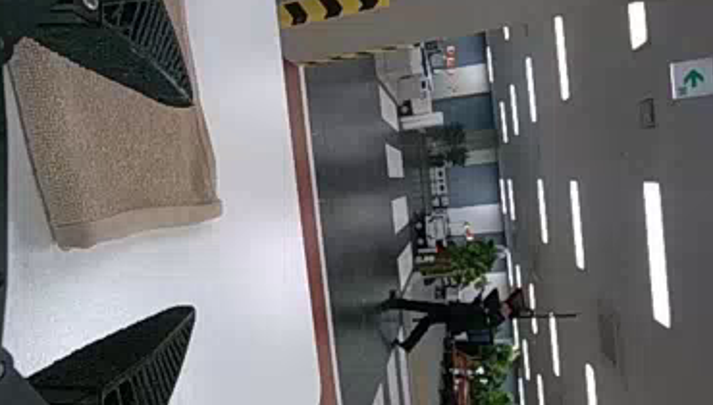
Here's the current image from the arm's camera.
Guess how far the spot at (607,112) is from the lens. 4.46 m.
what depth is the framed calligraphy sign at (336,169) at I can't spot any framed calligraphy sign.
Locate the white overhead sign and estimate the distance from the camera (m). (710,66), 2.54 m
The spot at (274,68) vs the spot at (374,390): is the first one nearer the camera? Yes.
